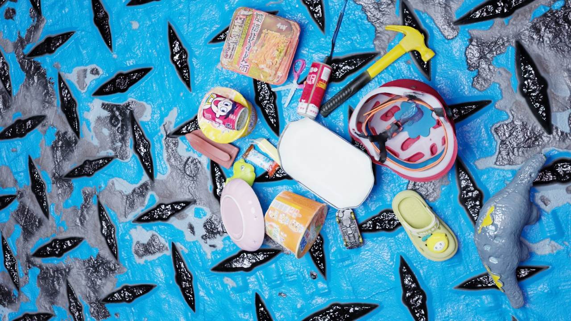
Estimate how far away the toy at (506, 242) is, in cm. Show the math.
Opposite edges: (539, 153), (512, 306)
Actual size across the view ≈ 34.7 cm
Size in pixels = √((539 - 512)² + (306 - 153)²) = 155 px
Focal length ≈ 410 px
Depth = focal length · actual size / size in pixels = 410 · 34.7 / 155 = 91.8 cm
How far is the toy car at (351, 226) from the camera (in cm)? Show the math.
Opposite edges: (342, 209), (355, 248)
Actual size across the view ≈ 10.2 cm
Size in pixels = √((355 - 342)² + (248 - 209)²) = 41 px
Depth = focal length · actual size / size in pixels = 410 · 10.2 / 41 = 102.0 cm
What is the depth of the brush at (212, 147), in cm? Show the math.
Opposite edges: (185, 134), (234, 160)
Actual size across the view ≈ 14.9 cm
Size in pixels = √((234 - 185)² + (160 - 134)²) = 55 px
Depth = focal length · actual size / size in pixels = 410 · 14.9 / 55 = 111.1 cm
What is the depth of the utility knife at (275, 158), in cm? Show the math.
Opposite edges: (264, 138), (269, 181)
Actual size across the view ≈ 11.4 cm
Size in pixels = √((269 - 264)² + (181 - 138)²) = 43 px
Depth = focal length · actual size / size in pixels = 410 · 11.4 / 43 = 108.7 cm
